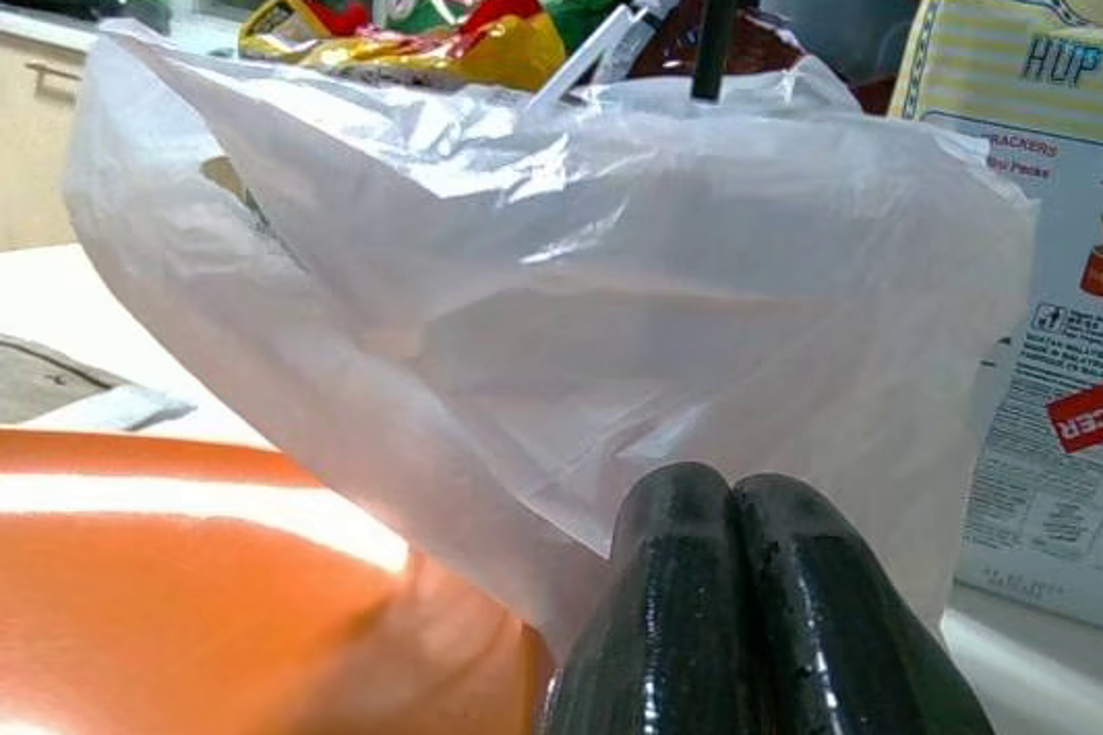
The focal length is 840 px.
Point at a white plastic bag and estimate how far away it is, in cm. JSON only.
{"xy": [493, 313], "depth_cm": 13.6}
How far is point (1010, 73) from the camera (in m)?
0.206
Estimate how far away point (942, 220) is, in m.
0.138
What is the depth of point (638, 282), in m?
0.130
